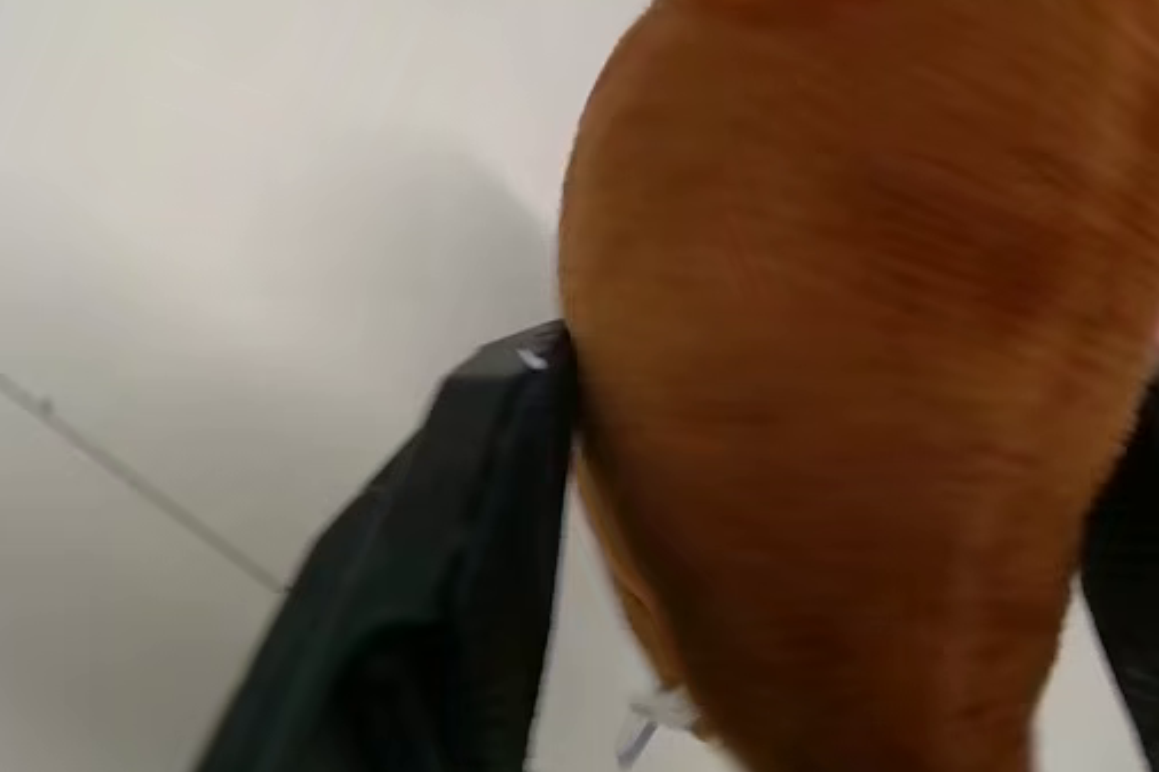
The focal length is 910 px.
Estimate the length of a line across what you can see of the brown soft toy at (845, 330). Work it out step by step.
Real size ≈ 5.3 cm
Opposite edges: (562, 250), (1133, 411)
Size in the image = √((1133 − 562)² + (411 − 250)²) = 593 px
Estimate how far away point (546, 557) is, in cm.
8.2
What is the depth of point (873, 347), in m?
0.066
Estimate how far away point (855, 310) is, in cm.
6.7
